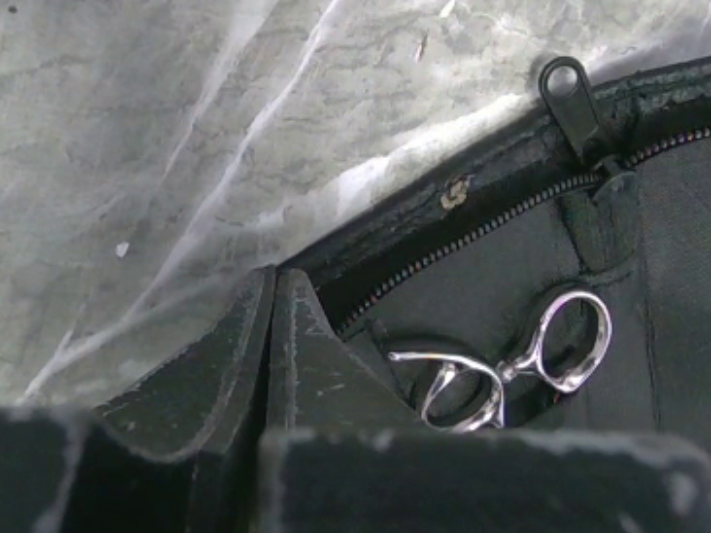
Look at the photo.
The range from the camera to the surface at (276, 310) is 4.7 inches.
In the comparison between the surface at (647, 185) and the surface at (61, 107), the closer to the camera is the surface at (61, 107).
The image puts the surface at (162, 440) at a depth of 2.8 inches.
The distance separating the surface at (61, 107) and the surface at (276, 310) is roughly 1.8 inches.
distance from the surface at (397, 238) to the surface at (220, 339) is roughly 2.7 inches
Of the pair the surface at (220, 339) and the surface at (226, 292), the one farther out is the surface at (226, 292).
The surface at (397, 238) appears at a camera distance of 6.5 inches.
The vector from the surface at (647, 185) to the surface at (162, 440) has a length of 5.9 inches.
